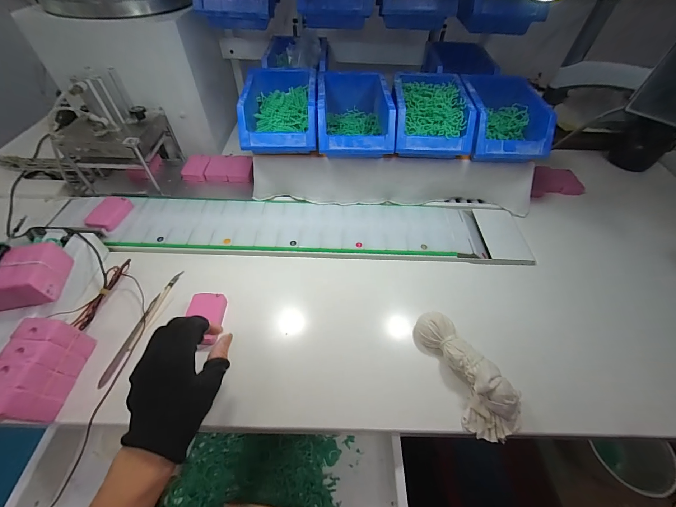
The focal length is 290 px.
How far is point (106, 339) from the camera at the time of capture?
403 millimetres

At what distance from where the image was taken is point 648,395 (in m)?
0.461

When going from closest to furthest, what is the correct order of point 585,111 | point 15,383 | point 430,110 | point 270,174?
point 15,383 < point 430,110 < point 270,174 < point 585,111

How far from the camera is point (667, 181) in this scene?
66.3cm

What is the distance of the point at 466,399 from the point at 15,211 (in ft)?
2.844

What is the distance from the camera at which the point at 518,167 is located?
0.533m

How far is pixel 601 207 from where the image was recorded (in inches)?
27.46

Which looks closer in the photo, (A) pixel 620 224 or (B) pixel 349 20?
(B) pixel 349 20

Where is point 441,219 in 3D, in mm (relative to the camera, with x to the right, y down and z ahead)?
(199, -67, 552)

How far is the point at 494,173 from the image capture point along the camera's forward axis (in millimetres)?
557

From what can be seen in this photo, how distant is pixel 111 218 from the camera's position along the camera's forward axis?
510 millimetres

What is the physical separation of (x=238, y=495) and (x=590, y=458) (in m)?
0.617

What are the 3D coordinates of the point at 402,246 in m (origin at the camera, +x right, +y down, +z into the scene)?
(0.113, -0.013, 0.503)

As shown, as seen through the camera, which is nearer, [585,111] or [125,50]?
[125,50]

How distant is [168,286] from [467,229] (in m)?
0.526

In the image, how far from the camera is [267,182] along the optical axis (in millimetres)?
550

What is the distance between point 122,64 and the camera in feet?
1.803

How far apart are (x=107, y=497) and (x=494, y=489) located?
33.20 inches

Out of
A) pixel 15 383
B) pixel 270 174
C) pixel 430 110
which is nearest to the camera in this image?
pixel 15 383

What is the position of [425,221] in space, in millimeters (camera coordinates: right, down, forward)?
(166, -61, 544)

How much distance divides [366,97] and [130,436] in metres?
0.609

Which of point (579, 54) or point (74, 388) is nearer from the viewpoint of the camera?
point (74, 388)

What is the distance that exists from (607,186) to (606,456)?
23.14 inches
